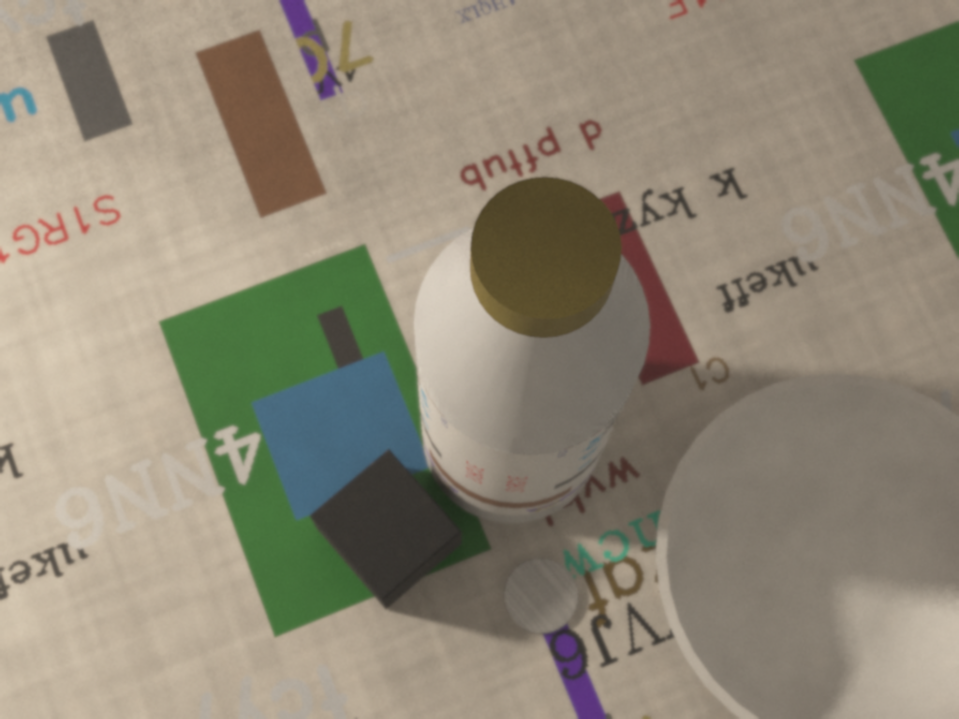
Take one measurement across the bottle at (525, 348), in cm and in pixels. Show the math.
Physical size ≈ 5.3 cm
Endpoints: (417, 296), (627, 398)
Size in the image = sqrt((627 - 417)^2 + (398 - 296)^2) = 233 px
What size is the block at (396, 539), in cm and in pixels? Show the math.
Physical size ≈ 3.5 cm
Endpoints: (348, 483), (426, 574)
Size in the image = sqrt((426 - 348)^2 + (574 - 483)^2) = 120 px
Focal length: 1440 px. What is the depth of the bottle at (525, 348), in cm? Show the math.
Distance = focal length * physical size / size in the image = 1440 * 5.3 / 233 = 32.8 cm
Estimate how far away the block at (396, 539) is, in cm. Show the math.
Distance = focal length * physical size / size in the image = 1440 * 3.5 / 120 = 42.0 cm
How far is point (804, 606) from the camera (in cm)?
43.3
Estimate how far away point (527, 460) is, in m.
0.350
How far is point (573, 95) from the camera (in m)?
0.481
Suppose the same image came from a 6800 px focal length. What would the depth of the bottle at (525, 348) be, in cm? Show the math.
Distance = focal length * physical size / size in the image = 6800 * 5.3 / 233 = 154.7 cm
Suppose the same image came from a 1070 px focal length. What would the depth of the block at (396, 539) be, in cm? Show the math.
Distance = focal length * physical size / size in the image = 1070 * 3.5 / 120 = 31.2 cm
